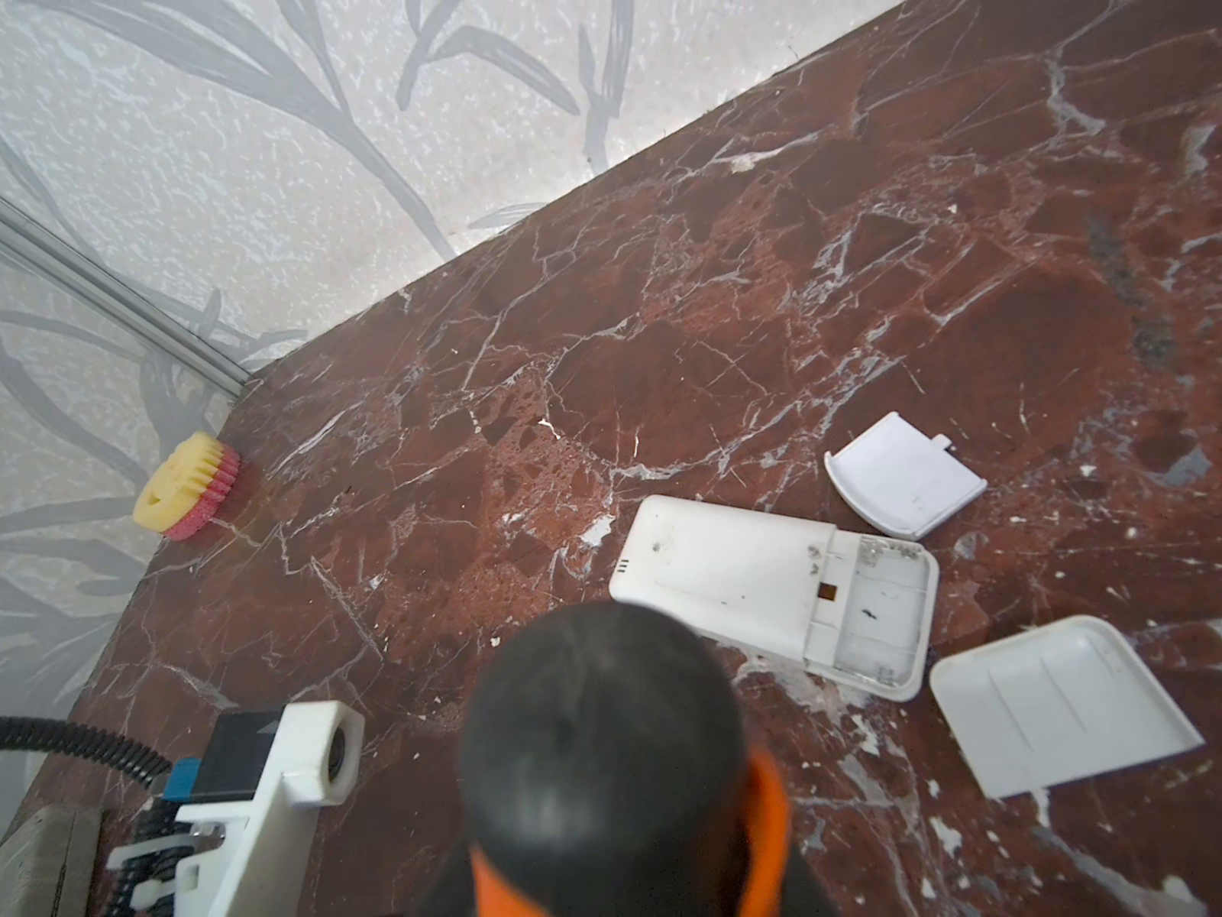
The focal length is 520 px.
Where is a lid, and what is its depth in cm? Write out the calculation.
Pixel: (897, 475)
Endpoints: (868, 428), (939, 523)
Span in pixels = sqrt((939 - 868)^2 + (523 - 428)^2) = 119 px
Real span: about 4.8 cm
Depth = focal length * real span / span in pixels = 520 * 4.8 / 119 = 21.0 cm
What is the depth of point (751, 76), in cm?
47.4
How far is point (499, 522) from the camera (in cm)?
32.5
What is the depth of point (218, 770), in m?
0.18
